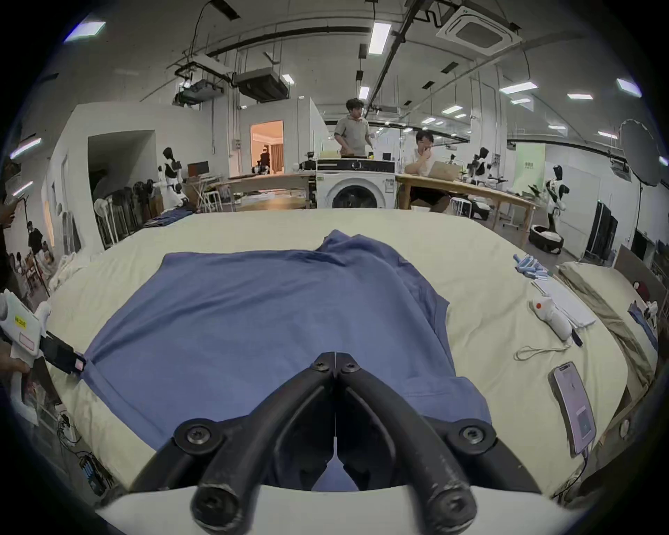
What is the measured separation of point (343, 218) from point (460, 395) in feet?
2.42

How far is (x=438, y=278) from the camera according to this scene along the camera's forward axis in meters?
0.39

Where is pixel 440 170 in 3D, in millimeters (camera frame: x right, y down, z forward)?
(959, -878, 1485)

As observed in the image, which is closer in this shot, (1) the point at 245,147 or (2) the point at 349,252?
(2) the point at 349,252

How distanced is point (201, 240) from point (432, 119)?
9011 millimetres

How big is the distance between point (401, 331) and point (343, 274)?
0.16 metres

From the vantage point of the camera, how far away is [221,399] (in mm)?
164

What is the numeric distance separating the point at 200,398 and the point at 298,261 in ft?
1.05

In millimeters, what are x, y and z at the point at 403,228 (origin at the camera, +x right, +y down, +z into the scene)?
(257, -146, 696)

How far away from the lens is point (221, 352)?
22.1 centimetres

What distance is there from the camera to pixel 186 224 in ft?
2.69

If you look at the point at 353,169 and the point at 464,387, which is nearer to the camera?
the point at 464,387

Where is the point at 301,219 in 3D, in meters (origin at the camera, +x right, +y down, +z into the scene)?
(-0.133, -0.197, 0.789)

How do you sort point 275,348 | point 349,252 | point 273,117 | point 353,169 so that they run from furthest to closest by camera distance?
1. point 273,117
2. point 353,169
3. point 349,252
4. point 275,348

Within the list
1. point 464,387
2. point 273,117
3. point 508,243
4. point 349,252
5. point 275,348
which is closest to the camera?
point 464,387

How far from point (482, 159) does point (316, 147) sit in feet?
17.12

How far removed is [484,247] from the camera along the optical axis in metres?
0.56

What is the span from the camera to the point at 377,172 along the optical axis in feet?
4.25

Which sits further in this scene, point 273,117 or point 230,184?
point 273,117

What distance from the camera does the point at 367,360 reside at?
0.22 metres

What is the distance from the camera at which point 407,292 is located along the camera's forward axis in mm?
309

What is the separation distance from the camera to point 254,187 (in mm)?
1492

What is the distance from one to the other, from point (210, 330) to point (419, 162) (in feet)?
7.19
